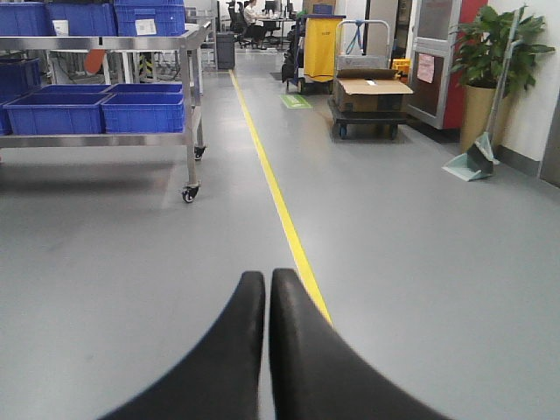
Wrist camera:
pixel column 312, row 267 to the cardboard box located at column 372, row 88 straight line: 7 feet
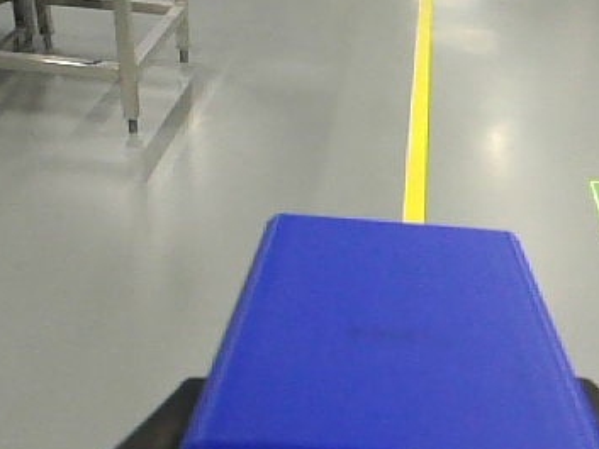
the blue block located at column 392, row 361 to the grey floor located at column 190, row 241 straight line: 6 feet
